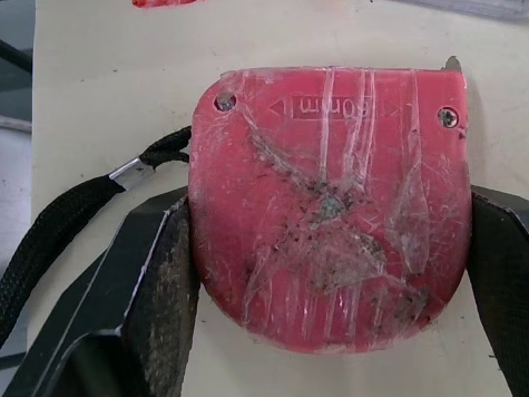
Quick check: width of the red tape measure seen at (329,240)? A rough figure will do. 6 cm.
